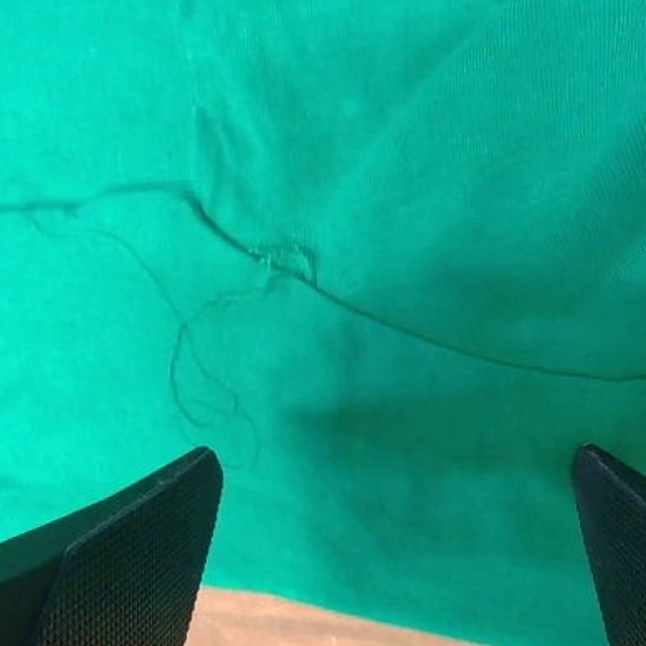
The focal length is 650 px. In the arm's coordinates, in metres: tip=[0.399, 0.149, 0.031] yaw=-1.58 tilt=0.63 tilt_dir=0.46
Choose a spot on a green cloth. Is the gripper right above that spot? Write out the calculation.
Green cloth: pixel (394, 240)
Going straight down, the gripper lands at: (412, 436)
Error right in the picture ≈ -0.003 m
Error up in the picture ≈ 0.048 m
Picture right, in the arm's axes = (cos(yaw), sin(yaw)) = (cos(-1.58), sin(-1.58)) = (-0.009, -1.000)
Picture up, in the arm's axes = (-sin(yaw), cos(yaw)) = (1.000, -0.009)
Move = error right × picture right + error up × picture up = -0.003 × (-0.009, -1.000) + 0.048 × (1.000, -0.009) = (0.048, 0.003) m
Target = tip + move = (0.399, 0.149) + (0.048, 0.003) = (0.447, 0.152) m
Distance to move = √(0.048² + 0.003²) = 0.048 m
Lined up (within 0.02 m)? 0.048 ≥ 0.02, so no
